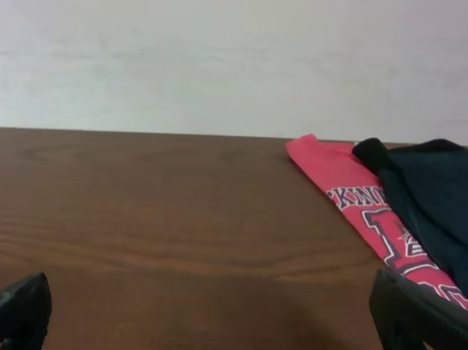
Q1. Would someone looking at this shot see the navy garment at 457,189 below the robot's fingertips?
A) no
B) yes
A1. A

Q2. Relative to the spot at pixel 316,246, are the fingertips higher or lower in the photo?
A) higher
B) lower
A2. B

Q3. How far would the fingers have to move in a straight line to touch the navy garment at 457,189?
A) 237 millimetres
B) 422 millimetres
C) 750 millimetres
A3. B

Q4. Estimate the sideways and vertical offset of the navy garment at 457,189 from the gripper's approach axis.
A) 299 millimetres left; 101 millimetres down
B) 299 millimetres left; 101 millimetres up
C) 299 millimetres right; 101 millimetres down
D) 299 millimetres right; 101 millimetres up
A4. C

